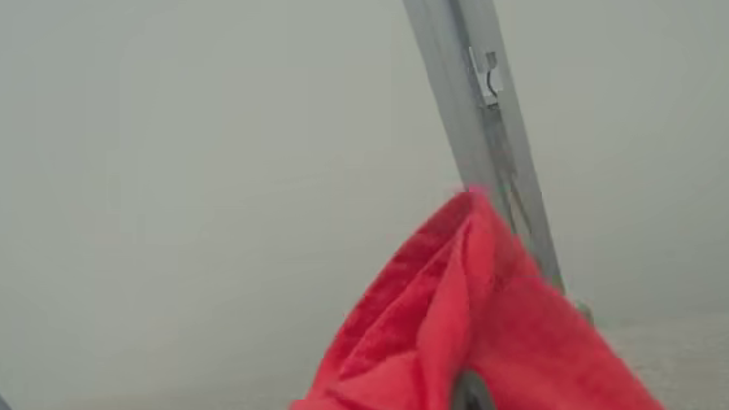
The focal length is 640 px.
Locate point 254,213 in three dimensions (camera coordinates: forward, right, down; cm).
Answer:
(77.9, -12.9, 1.3)

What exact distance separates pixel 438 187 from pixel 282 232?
0.676ft

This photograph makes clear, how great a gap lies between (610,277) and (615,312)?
4.2 centimetres

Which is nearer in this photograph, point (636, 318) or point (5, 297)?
point (636, 318)

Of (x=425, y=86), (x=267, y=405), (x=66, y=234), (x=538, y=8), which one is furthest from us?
(x=66, y=234)

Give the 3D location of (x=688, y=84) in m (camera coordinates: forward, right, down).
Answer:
(0.556, 0.277, -0.103)

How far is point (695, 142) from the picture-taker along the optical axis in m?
0.57

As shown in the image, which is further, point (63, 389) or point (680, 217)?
point (63, 389)

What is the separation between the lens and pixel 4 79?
83.9cm

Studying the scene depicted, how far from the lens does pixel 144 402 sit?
528 mm

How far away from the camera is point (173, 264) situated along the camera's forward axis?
0.86 m

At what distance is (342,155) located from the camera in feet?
2.31

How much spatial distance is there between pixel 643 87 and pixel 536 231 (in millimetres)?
172

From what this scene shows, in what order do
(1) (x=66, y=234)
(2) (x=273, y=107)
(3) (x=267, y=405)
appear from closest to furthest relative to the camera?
(3) (x=267, y=405), (2) (x=273, y=107), (1) (x=66, y=234)

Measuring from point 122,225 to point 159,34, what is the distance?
0.26 metres

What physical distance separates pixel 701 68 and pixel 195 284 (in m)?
0.64

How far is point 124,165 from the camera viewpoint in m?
0.83

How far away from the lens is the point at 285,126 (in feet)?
2.35

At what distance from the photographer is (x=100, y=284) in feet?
3.06

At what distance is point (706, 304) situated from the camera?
616 mm

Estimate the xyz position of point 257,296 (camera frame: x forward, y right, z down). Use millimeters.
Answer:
(831, -137, 118)

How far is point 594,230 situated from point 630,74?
0.15 meters
